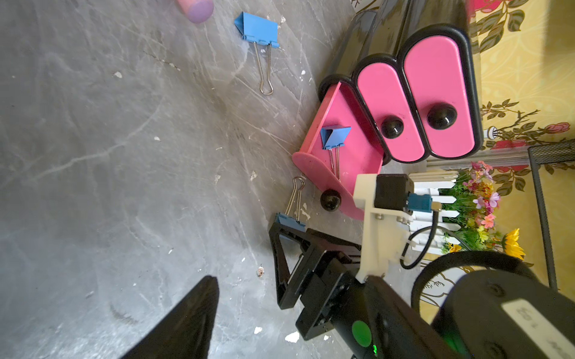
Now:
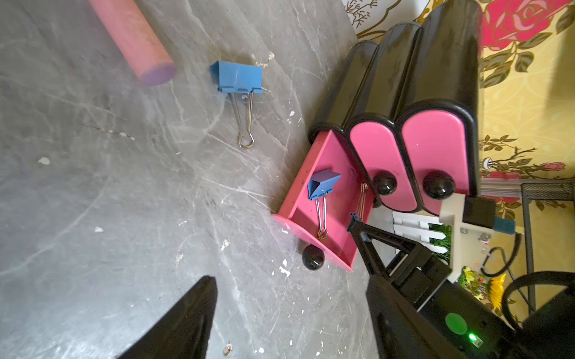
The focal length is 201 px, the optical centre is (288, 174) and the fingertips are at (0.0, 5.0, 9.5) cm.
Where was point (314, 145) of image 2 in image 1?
[324, 101]
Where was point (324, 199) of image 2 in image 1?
[336, 151]
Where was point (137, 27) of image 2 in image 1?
out of view
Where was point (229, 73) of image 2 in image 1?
[251, 23]
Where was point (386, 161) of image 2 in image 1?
[391, 105]
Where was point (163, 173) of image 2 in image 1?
[202, 103]
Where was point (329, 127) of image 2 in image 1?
[338, 79]
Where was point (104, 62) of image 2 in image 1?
[156, 6]
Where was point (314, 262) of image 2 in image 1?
[331, 203]
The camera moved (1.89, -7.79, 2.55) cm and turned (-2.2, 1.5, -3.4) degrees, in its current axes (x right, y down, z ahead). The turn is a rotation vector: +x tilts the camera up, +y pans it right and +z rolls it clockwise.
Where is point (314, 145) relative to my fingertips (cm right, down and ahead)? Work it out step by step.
Same point in image 1: (324, 101)
Lens distortion: small
With the camera's turn undone = (324, 101) rotated by (2.2, -1.5, 3.4) degrees = (324, 95)
Parallax in y = 95 - 145 = -50 px
Pixels from centre = 95 - 174 = -79 px
Depth = (focal length * move down - pixels from centre * move ahead) / parallax = (201 * (-7.79) - (-79) * 2.55) / (-50) = (-1565.79 - (-201.45)) / (-50) = -1364.34 / (-50) = 27.3 cm
Right of the camera ≈ 3.5 cm
Down from the camera ≈ -3.6 cm
Offset = (right, down, depth) - fingertips = (3.5, -3.6, 27.3) - (0.0, 5.0, 9.5) = (3.5, -8.6, 17.8) cm
Between the fingers? no
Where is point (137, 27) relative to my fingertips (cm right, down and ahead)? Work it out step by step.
Same point in image 1: out of view, so can't triangulate
Depth by eye ≈ 12.8 cm
Right of the camera ≈ -9.7 cm
Down from the camera ≈ -8.8 cm
Offset = (right, down, depth) - fingertips = (-9.7, -8.8, 12.8) - (0.0, 5.0, 9.5) = (-9.7, -13.8, 3.3) cm
Between the fingers? no
